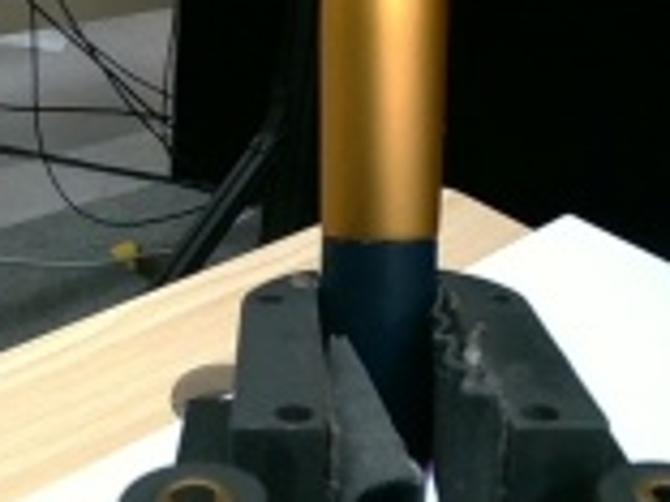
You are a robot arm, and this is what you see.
> Is the brush @ (384, 53) nearer than 0.1 m to the camera or not? Answer yes or no.
Yes.
> What depth would a depth sensor at the camera report for point (659, 435)? I need it in metres. A rough figure will do.
The camera is separated from point (659, 435) by 0.39 m.
> Next: point (23, 83) or point (212, 281), which is closer to the camera?
Of point (23, 83) and point (212, 281), the one in front from the camera's view is point (212, 281).
> Report the depth value at point (6, 19). I need it in metres. A rough figure will do.
Relative to the camera, point (6, 19) sits at a depth of 1.56 m.
> how far away is point (178, 130) from the camera in this shot
I need it in metres. A rough figure will do.
The photo places point (178, 130) at a depth of 1.54 m.
> In three-dimensional space, how far apart are point (6, 19) and the brush @ (384, 53)? I need it in metres. A rough figure will do.
Measured in 3D, the distance from point (6, 19) to the brush @ (384, 53) is 1.62 m.
> Work out how far point (92, 113) is from point (212, 281). I need it in metres. A rough figure will do.
Straight-line distance, point (92, 113) to point (212, 281): 1.72 m.
